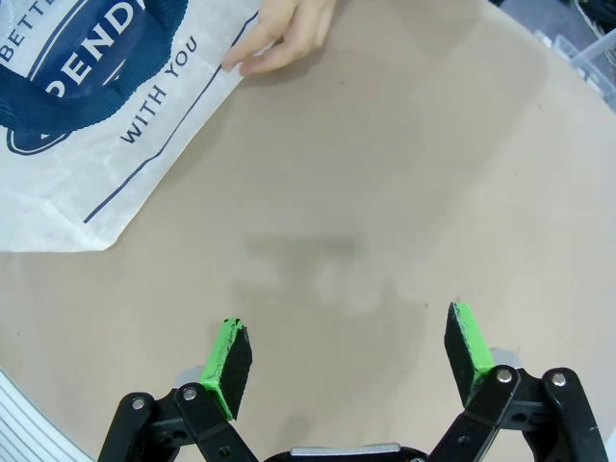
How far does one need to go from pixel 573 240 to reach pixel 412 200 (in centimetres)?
18.3

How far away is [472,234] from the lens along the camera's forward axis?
269 mm

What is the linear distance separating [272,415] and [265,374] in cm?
3.2

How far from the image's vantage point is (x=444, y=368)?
250 mm

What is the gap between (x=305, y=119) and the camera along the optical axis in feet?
0.88

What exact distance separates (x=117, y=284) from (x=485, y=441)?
256 mm

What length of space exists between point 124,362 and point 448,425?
10.32 inches

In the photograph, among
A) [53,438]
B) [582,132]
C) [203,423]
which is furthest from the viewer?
[582,132]

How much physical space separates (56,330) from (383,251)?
27.3 centimetres

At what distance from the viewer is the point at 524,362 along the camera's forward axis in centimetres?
25.8

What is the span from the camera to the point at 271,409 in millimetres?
235

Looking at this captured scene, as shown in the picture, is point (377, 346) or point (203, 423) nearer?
point (203, 423)

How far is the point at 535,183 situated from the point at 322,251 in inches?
8.49

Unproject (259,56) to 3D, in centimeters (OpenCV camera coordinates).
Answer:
(-4.1, -14.0, 24.4)

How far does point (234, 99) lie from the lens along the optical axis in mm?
268

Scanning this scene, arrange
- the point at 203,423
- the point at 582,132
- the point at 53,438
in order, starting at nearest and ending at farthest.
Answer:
1. the point at 203,423
2. the point at 53,438
3. the point at 582,132

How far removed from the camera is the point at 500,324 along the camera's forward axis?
0.852 ft

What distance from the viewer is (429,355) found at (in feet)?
0.82

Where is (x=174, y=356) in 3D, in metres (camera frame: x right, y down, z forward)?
(-0.102, 0.087, 0.234)

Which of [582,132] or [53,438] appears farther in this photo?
[582,132]

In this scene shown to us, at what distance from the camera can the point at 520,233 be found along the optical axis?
0.27 m

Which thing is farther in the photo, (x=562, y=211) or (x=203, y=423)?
(x=562, y=211)

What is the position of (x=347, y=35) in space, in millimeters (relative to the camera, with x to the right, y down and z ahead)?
(32, -188, 286)
